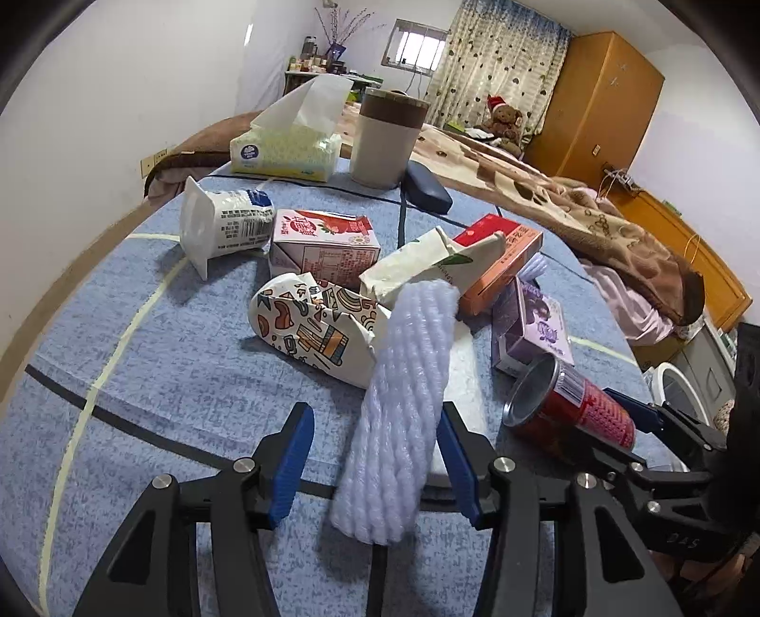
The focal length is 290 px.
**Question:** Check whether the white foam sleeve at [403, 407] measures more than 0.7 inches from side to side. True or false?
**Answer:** True.

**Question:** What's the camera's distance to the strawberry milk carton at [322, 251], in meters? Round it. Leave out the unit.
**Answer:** 0.17

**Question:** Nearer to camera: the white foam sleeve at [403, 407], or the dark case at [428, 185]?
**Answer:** white foam sleeve

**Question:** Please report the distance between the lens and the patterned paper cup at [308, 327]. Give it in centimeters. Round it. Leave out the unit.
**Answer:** 15

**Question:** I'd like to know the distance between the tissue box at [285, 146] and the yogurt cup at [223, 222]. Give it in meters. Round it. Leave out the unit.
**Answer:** 0.19

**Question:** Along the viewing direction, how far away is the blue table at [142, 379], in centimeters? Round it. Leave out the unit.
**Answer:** 12

